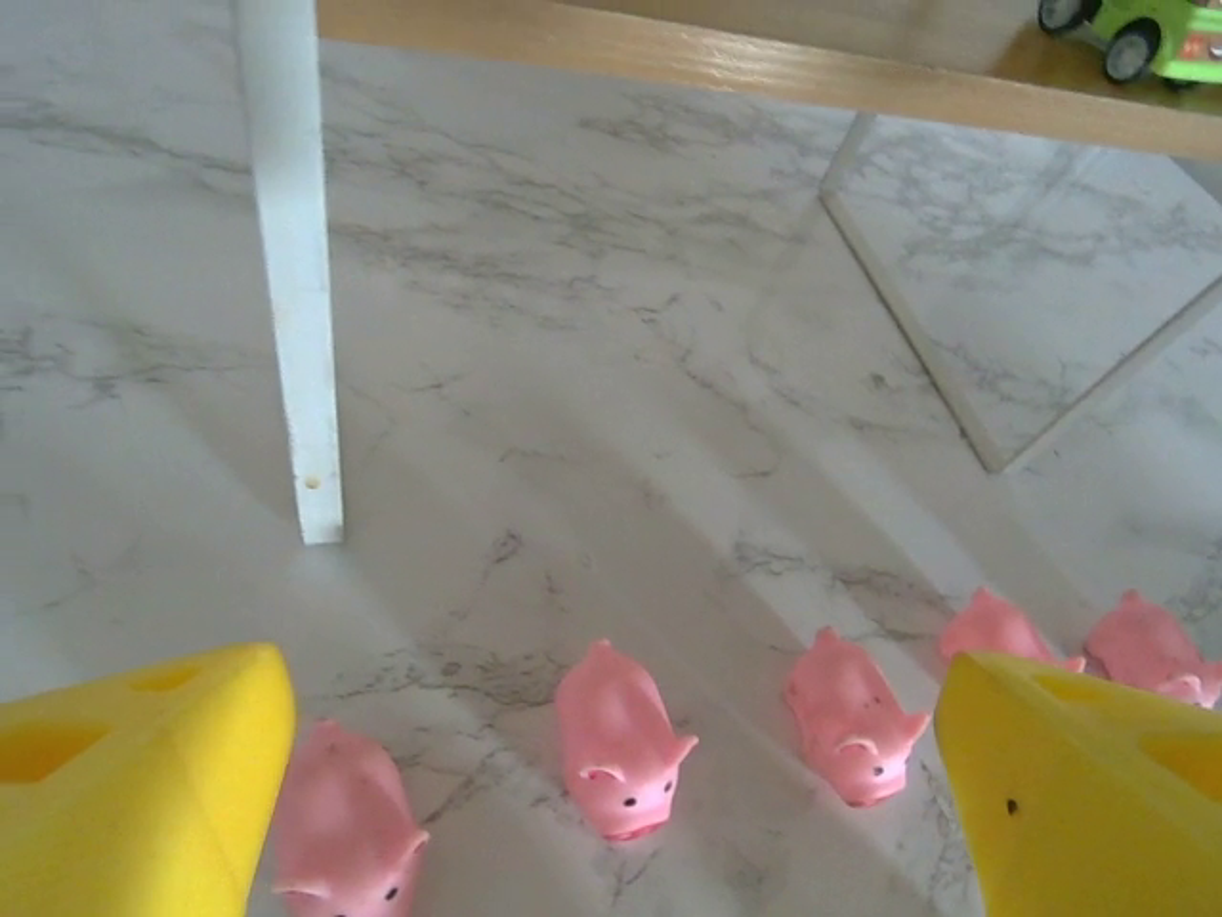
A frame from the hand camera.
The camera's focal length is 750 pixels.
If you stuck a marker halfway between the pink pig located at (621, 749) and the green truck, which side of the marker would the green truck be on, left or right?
Right.
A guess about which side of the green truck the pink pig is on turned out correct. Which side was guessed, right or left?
Left.
